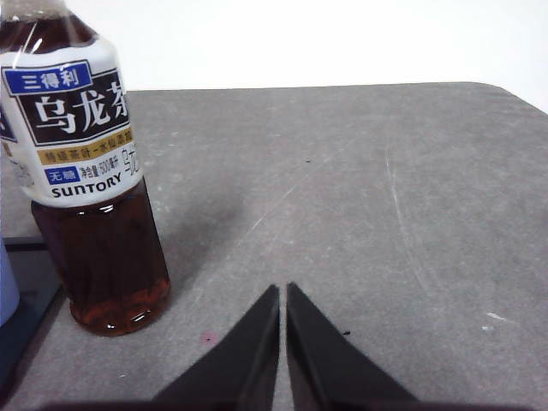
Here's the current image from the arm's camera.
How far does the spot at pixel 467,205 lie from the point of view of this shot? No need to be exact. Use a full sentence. Judging by eye, the spot at pixel 467,205 is 37 centimetres from the camera.
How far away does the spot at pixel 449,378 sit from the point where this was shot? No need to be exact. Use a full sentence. The camera sees the spot at pixel 449,378 at a depth of 22 centimetres.
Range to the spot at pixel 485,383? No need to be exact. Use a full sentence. The camera depth at the spot at pixel 485,383 is 22 centimetres.
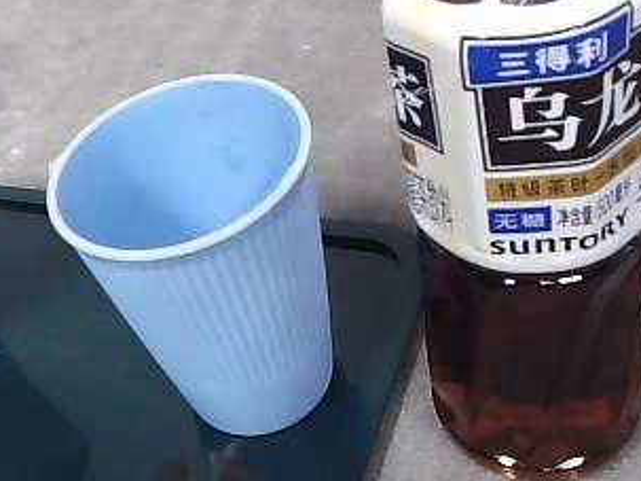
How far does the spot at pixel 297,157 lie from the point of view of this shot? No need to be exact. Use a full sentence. Judging by eye, the spot at pixel 297,157 is 27 centimetres from the camera.
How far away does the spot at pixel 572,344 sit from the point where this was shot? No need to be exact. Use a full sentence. The camera sees the spot at pixel 572,344 at a depth of 27 centimetres.
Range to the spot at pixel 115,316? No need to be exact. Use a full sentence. The camera depth at the spot at pixel 115,316 is 38 centimetres.
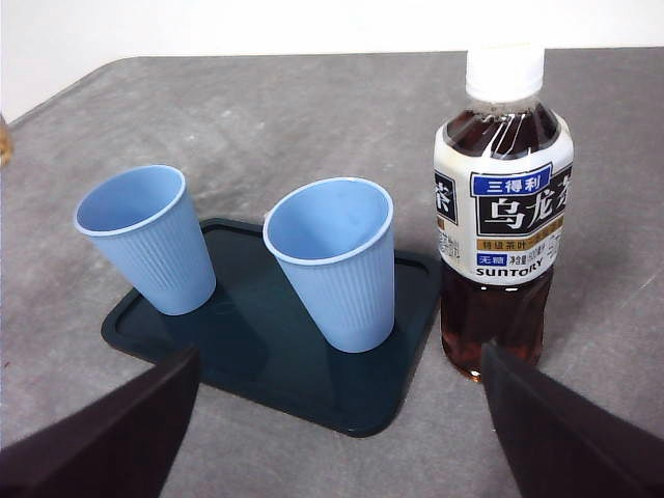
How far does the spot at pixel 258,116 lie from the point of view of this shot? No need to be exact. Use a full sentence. Judging by eye, the spot at pixel 258,116 is 64 centimetres from the camera.
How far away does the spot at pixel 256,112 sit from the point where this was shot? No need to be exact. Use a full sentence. The camera sees the spot at pixel 256,112 at a depth of 64 centimetres.
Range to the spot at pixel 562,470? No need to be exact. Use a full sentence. The camera depth at the spot at pixel 562,470 is 9 centimetres.
